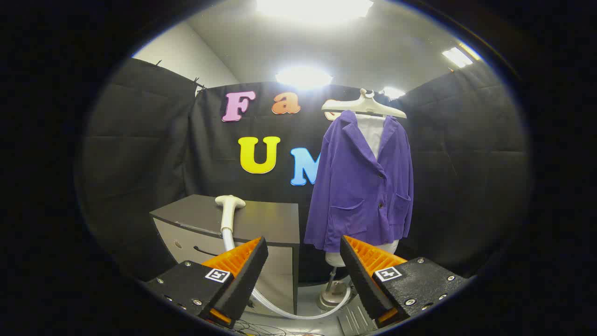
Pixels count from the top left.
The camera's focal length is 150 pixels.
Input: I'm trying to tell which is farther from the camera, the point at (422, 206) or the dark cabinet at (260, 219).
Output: The point at (422, 206)
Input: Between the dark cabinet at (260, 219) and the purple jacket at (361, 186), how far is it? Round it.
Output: 36 cm
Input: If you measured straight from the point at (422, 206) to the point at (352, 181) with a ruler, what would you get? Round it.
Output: 65 cm
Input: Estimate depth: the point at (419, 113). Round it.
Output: 81 cm
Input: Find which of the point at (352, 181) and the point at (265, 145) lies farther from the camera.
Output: The point at (265, 145)
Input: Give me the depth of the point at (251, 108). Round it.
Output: 105 cm
